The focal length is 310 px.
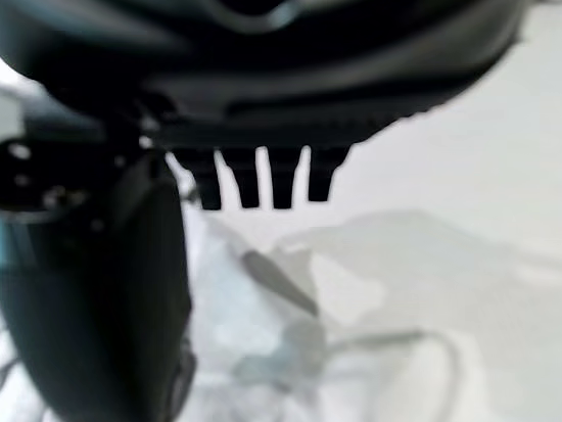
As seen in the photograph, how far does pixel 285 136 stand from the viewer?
0.066 metres

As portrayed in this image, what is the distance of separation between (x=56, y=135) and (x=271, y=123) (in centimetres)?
3.9

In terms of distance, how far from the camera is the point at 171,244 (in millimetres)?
76

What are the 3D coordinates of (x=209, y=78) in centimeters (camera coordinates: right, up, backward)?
(-1.1, 2.1, -5.0)

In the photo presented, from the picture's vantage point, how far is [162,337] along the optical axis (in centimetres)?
7.3

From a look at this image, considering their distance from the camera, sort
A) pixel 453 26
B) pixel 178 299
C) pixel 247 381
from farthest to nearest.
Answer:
1. pixel 247 381
2. pixel 178 299
3. pixel 453 26

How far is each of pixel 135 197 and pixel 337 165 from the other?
0.066 metres

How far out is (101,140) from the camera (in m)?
0.058

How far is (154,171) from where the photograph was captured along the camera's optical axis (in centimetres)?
6.7

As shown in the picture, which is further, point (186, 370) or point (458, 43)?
point (186, 370)

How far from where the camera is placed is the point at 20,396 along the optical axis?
0.630 ft

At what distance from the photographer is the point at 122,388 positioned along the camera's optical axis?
0.064 metres

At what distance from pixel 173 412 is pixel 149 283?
4.3cm

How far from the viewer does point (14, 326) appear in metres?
0.054

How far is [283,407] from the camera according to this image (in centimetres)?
16.2

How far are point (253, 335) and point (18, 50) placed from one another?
0.160 m

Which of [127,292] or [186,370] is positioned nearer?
[127,292]

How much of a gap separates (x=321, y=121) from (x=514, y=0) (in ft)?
0.118

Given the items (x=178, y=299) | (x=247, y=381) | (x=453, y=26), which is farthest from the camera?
(x=247, y=381)

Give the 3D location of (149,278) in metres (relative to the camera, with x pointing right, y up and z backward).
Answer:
(-0.028, -0.015, -0.066)

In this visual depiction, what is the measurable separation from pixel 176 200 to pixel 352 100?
49 mm

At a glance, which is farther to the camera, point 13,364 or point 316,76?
point 13,364

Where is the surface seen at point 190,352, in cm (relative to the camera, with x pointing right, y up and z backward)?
(-2.8, -4.4, -9.4)
